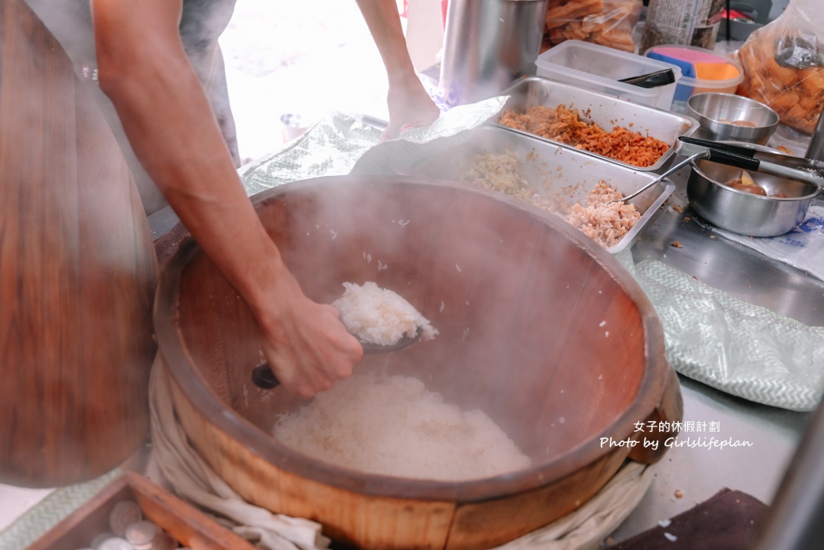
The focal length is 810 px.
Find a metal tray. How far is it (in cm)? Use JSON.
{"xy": [554, 171], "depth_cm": 102.7}
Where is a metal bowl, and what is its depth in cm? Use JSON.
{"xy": [733, 114], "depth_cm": 121.7}
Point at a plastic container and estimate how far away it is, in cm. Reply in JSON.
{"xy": [605, 72], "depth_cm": 131.6}
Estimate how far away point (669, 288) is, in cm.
85.9
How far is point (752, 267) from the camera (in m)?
0.929
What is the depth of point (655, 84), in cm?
117.3
